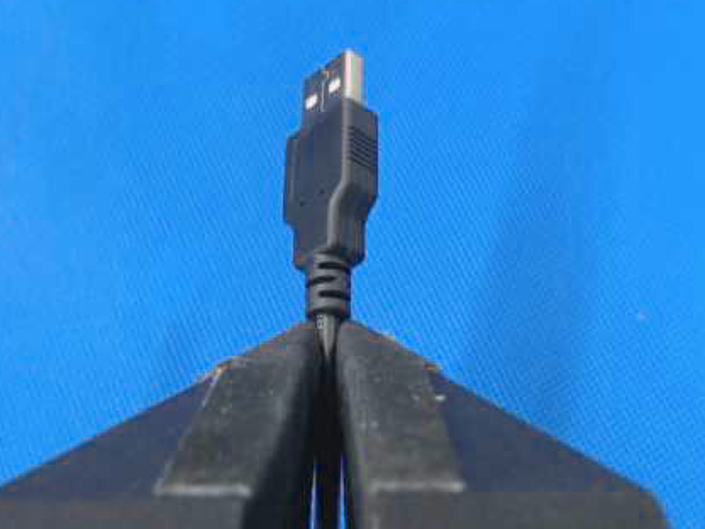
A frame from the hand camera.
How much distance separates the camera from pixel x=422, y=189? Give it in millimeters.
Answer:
About 245 millimeters from the camera.
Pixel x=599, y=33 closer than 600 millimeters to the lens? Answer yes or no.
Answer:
Yes
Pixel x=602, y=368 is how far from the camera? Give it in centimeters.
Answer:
I'd say 22.8 centimeters.
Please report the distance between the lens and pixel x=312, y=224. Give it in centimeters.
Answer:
14.9 centimeters, roughly.
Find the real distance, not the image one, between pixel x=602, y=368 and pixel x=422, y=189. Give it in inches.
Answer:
About 2.2 inches apart.
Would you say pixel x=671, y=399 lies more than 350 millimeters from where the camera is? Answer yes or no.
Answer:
No
